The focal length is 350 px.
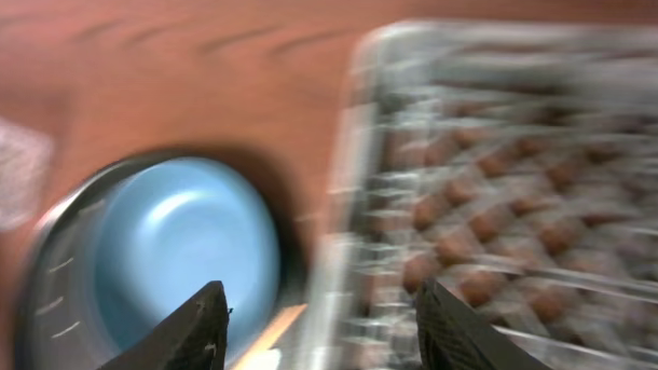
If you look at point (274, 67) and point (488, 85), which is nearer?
point (488, 85)

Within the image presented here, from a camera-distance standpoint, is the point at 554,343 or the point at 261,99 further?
the point at 261,99

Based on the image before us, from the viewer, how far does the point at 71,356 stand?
15.18 inches

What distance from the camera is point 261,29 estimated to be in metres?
0.41

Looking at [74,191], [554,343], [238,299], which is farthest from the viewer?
[74,191]

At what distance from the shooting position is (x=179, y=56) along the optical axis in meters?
0.43

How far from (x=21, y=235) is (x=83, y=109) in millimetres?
179

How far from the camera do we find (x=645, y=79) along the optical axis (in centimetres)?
25.8

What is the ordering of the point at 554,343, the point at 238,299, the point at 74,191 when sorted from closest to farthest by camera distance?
1. the point at 554,343
2. the point at 238,299
3. the point at 74,191

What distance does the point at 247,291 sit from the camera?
349 millimetres

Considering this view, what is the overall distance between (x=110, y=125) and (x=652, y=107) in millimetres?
557

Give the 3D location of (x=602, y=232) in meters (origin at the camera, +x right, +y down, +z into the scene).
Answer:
(0.222, 0.038, 0.286)

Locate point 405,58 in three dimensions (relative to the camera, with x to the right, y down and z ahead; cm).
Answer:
(6.4, -10.6, 29.4)

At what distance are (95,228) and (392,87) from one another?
12.74 inches

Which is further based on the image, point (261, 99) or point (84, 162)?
point (84, 162)

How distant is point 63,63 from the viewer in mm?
477

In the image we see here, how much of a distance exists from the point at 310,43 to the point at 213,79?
4.88 inches

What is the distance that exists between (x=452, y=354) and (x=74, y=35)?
616mm

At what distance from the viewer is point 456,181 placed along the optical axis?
0.32 m

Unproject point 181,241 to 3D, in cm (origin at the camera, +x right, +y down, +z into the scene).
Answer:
(-16.0, 6.1, 37.7)

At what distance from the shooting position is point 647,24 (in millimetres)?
316

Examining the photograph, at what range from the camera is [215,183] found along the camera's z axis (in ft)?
1.20

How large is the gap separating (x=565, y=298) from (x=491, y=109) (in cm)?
16.8
